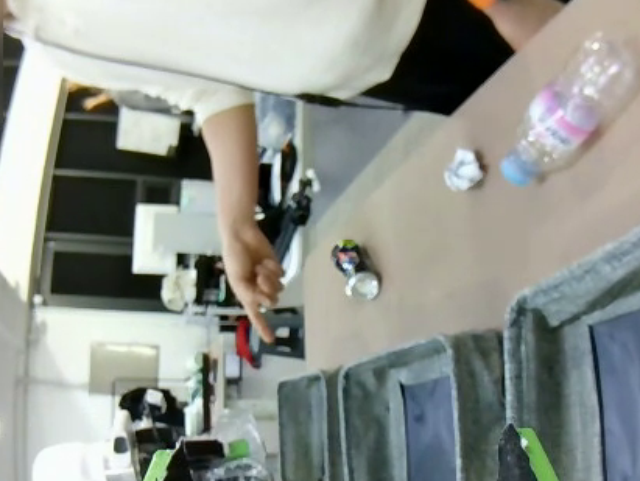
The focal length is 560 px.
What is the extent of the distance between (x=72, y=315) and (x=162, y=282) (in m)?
0.96

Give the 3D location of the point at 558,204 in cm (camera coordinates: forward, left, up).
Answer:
(50.6, -22.4, 3.7)

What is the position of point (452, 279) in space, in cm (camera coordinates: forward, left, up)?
(67.7, -16.0, -4.6)

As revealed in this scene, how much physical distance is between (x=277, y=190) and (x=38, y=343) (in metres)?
4.13

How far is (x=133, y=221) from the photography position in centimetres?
545.2

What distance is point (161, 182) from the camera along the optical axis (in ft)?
18.50

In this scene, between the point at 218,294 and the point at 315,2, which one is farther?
the point at 218,294

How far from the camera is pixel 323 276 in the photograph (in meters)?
1.14

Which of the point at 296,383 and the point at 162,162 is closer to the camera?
the point at 296,383

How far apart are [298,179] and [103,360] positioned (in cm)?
421.4

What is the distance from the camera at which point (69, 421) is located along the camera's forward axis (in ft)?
16.30

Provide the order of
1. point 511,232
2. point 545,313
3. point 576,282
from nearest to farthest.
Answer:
1. point 576,282
2. point 545,313
3. point 511,232

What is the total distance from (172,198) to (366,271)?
16.617ft

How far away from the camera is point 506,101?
1.946ft

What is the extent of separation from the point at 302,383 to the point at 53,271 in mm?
4766

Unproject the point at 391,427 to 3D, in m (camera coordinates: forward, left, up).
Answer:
(0.753, -0.099, -0.256)

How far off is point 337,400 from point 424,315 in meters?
0.20

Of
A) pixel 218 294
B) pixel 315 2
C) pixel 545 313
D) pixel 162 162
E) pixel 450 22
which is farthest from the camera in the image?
pixel 162 162

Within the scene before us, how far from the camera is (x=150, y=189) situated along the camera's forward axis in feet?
18.29

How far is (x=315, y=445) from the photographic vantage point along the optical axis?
1056 mm

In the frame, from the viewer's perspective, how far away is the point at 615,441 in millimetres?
389

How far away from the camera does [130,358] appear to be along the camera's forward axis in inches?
210.10

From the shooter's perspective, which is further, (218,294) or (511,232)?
(218,294)
